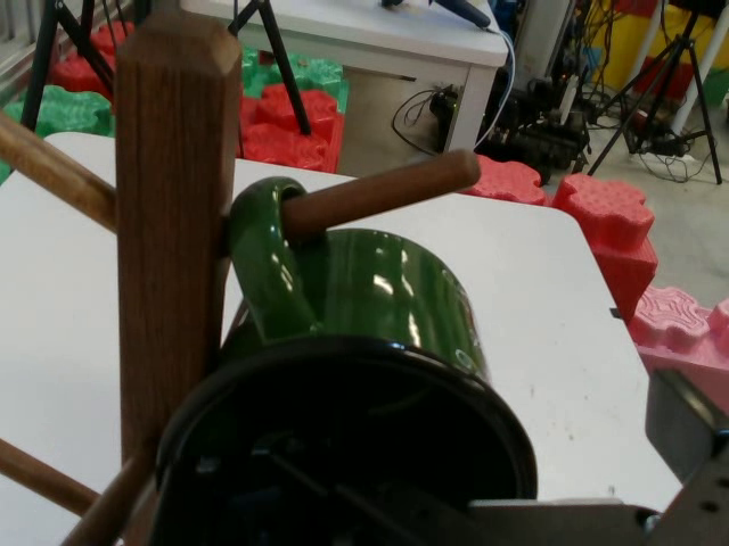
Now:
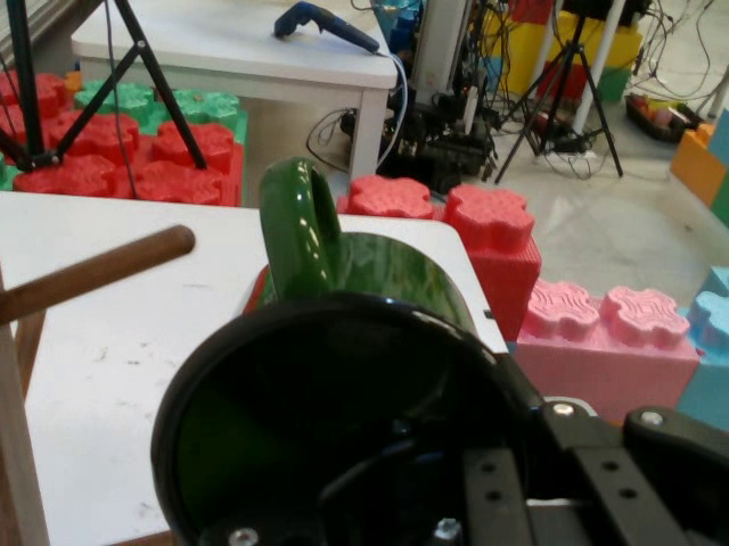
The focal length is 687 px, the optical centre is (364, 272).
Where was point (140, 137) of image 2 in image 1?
[244, 98]
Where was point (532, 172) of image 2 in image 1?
[625, 170]
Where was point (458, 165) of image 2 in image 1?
[550, 156]
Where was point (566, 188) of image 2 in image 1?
[661, 190]
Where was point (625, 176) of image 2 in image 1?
[724, 184]
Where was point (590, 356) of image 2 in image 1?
[696, 370]
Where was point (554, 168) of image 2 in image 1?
[649, 169]
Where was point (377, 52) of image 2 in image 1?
[487, 28]
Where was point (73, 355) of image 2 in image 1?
hidden
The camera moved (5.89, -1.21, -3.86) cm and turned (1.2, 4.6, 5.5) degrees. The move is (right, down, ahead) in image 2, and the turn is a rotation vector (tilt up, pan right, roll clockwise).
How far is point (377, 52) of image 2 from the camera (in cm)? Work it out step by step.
Match in image 1: (487, 28)
Lens distortion: small
With the camera's turn undone = (487, 28) rotated by (-1.2, -4.6, -5.5) degrees = (407, 38)
Disparity in x = 407 - 377 = 30 px
Pixels from centre = 407 - 364 = 43 px
Depth = (focal length · move right - pixels from centre · move ahead) / disparity = (687 · 5.89 - 43 · (-3.86)) / 30 = (4046.43 - (-165.98)) / 30 = 4212.41 / 30 = 140.4 cm
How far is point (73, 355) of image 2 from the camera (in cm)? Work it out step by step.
Match in image 1: hidden, so can't triangulate
Depth ≈ 59.1 cm
